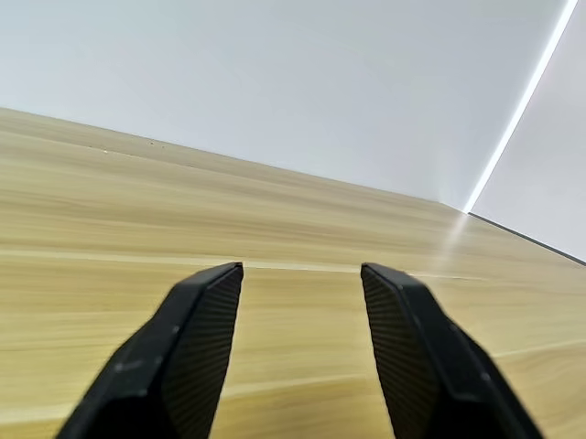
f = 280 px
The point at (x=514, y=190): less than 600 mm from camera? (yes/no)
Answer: No
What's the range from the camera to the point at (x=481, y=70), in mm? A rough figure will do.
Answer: 680
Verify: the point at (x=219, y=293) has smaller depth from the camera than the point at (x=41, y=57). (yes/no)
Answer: Yes
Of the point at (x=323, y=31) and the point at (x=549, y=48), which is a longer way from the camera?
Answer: point at (x=549, y=48)
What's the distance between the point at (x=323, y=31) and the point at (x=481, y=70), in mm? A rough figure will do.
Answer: 427
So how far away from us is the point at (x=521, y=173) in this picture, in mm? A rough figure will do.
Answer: 775
